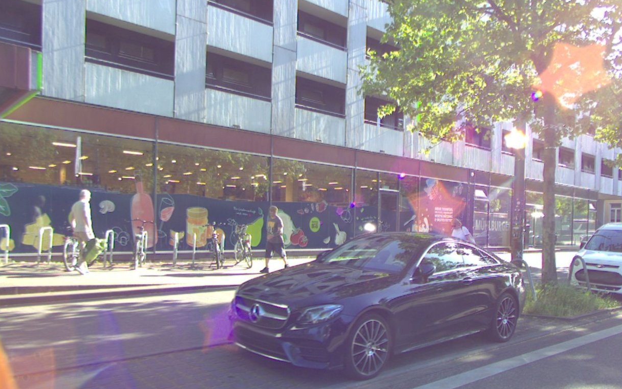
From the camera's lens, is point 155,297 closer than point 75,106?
Yes

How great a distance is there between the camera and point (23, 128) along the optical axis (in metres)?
12.6

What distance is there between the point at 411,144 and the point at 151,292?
17727mm

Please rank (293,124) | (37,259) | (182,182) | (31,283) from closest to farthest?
(31,283) < (37,259) < (293,124) < (182,182)

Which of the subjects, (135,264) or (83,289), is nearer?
(83,289)

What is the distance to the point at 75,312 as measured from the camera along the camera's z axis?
742 centimetres

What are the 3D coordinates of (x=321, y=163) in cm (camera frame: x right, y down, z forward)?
(36, -109, 1879)

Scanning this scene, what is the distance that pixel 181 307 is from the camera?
814cm

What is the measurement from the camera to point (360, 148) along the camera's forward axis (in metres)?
19.4

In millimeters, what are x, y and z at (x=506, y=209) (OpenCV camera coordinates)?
(10831, 816, 28641)

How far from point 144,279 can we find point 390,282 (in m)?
6.55

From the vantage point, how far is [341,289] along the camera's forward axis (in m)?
5.03

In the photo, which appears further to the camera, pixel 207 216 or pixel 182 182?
pixel 182 182

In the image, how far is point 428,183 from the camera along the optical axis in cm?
2225

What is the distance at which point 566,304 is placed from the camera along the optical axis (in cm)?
923

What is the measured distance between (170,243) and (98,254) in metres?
2.00

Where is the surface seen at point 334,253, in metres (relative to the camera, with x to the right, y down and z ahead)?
(0.31, 0.78, 6.91)

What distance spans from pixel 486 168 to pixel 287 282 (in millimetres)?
21995

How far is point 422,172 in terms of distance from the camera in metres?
22.0

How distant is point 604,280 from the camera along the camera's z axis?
10.2 metres

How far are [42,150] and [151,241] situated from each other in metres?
6.10

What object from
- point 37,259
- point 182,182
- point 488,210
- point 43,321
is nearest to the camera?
point 43,321

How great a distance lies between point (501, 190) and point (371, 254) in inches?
884
